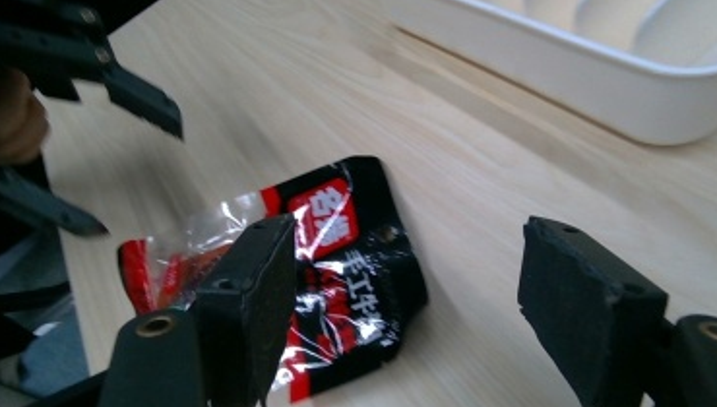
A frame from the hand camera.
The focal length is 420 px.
Is the camera closer to the spot at column 436, row 150 than to the spot at column 657, row 181? Reply YES or NO. -> NO
So how far is the spot at column 574, row 18 from the spot at column 436, row 150? -> It's about 8.7 cm.
Which one is deeper in the image, the spot at column 574, row 18 or the spot at column 599, row 119? -> The spot at column 599, row 119.
The spot at column 394, row 72 — depth? -> Roughly 27.3 cm.
What's the range from the camera to the spot at column 603, row 206? -> Estimated at 17.7 cm.
Can you tell how far the spot at column 537, row 14 is from the camera? -> 18.5 cm from the camera.
What's the distance between the spot at column 599, row 119 and the spot at column 537, row 14? -> Around 5.5 cm, point to point.
